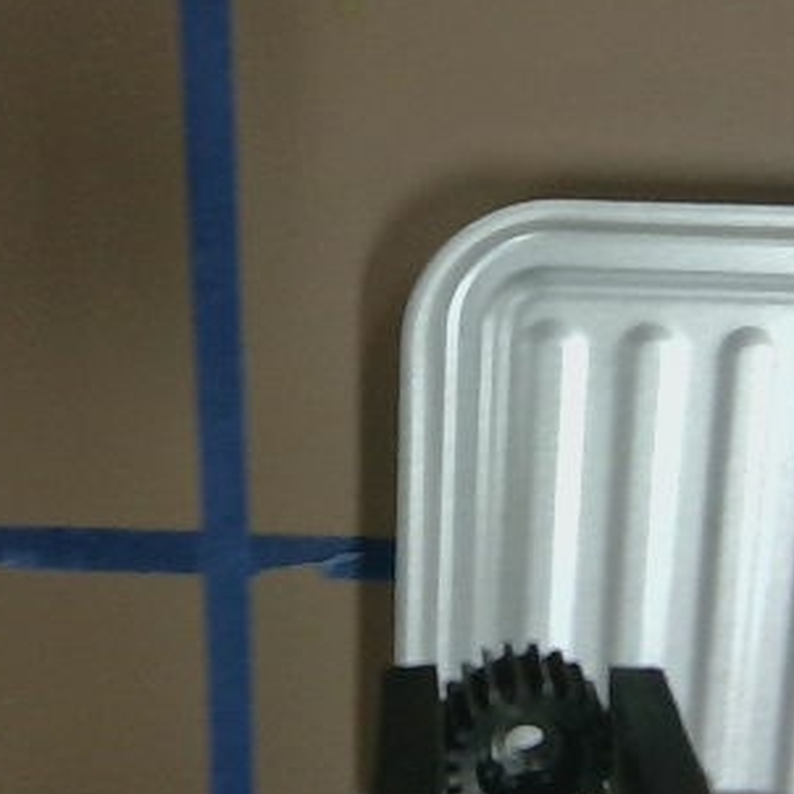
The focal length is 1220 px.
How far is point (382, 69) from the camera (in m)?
0.23
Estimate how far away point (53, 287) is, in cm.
24.4
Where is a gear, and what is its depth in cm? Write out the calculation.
Location: (524, 713)
Edges: (449, 743), (609, 737)
Span in the image = sqrt((609 - 449)**2 + (743 - 737)**2) = 160 px
True span ~ 1.9 cm
Distance = focal length * true span / span in the image = 1220 * 1.9 / 160 = 14.5 cm
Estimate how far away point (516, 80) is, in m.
0.23
